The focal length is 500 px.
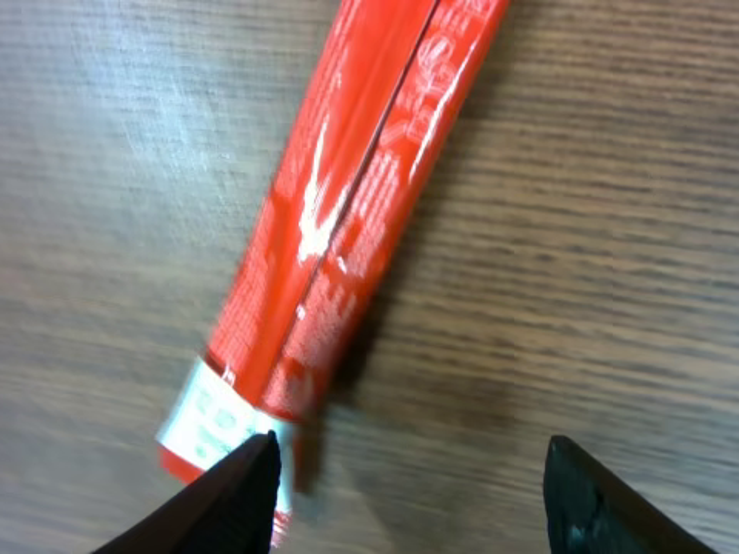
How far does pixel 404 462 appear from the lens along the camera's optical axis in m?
0.113

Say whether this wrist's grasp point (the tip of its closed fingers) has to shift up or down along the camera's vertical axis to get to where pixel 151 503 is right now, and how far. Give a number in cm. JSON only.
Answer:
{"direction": "down", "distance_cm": 2.2}

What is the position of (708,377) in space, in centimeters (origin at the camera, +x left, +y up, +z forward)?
(-6.9, -2.1, 9.6)

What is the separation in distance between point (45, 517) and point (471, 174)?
0.456 feet

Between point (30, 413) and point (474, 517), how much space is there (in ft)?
0.371

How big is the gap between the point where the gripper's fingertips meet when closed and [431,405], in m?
0.017

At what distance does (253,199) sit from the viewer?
111mm

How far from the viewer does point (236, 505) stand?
0.075m

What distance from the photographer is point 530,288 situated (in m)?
0.101

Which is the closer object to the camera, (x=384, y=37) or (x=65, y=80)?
(x=384, y=37)

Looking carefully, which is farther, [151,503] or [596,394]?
[151,503]

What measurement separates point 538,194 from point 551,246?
11 millimetres

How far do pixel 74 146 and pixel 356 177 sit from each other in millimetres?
71

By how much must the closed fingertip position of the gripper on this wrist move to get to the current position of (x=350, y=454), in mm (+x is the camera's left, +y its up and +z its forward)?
(12, -6, 21)

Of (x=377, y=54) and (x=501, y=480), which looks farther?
(x=501, y=480)

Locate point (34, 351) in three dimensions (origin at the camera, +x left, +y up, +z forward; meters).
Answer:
(0.082, -0.018, 0.129)

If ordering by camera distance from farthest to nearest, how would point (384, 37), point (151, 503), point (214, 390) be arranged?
point (151, 503) > point (214, 390) > point (384, 37)

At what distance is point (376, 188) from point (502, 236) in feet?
0.095

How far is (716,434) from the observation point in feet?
0.318

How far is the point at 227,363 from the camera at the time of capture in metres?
0.105

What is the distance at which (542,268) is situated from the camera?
10.0 cm

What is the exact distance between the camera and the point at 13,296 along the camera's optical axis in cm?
12.8

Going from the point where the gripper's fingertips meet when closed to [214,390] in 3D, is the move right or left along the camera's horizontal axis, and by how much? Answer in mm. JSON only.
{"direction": "left", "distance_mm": 40}

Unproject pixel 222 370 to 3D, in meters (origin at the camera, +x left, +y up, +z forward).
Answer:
(0.030, -0.019, 0.106)

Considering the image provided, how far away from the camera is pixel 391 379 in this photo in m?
0.110

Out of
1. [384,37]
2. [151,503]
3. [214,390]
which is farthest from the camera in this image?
[151,503]

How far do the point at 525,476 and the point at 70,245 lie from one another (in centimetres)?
11.7
